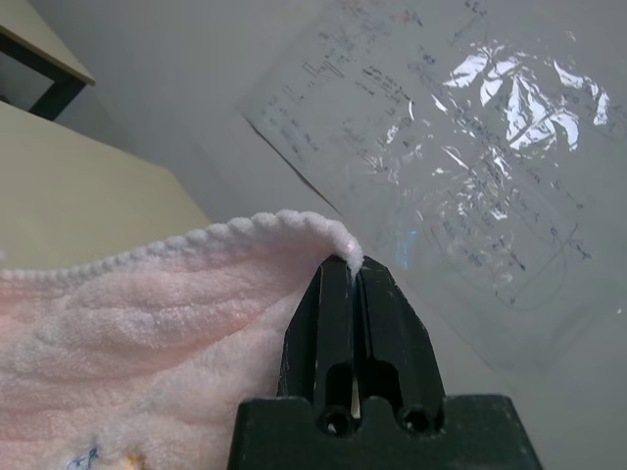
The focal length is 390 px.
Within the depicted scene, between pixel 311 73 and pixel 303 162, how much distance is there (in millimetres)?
342

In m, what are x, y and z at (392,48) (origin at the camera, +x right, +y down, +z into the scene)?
(0.311, -0.675, 1.372)

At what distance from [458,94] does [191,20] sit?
112.2 centimetres

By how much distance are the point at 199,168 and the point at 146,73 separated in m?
0.52

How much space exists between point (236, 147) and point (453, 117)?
0.79 meters

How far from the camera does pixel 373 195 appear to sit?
1.33m

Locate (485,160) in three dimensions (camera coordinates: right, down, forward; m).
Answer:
(0.590, -0.251, 1.256)

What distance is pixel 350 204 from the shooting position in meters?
1.35

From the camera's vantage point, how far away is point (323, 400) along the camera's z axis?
0.238 feet

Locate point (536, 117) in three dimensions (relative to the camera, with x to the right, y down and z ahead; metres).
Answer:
(0.747, -0.388, 1.232)

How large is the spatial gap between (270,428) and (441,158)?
1343 mm

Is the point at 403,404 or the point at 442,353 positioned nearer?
the point at 403,404

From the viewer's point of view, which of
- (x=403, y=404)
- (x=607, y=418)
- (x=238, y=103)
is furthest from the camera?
(x=238, y=103)

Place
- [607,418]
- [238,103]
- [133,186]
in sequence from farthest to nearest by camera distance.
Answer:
[238,103], [607,418], [133,186]

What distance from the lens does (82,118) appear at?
1.71 metres

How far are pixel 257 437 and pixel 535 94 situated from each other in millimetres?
1485

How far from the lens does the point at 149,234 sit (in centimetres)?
70.0

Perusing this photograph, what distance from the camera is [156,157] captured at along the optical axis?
1.58 metres

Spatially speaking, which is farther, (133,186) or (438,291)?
(438,291)

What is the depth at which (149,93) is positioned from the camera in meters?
1.62

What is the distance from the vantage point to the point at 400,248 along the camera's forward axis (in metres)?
1.29

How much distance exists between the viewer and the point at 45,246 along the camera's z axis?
1.487 ft

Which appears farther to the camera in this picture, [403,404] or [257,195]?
[257,195]
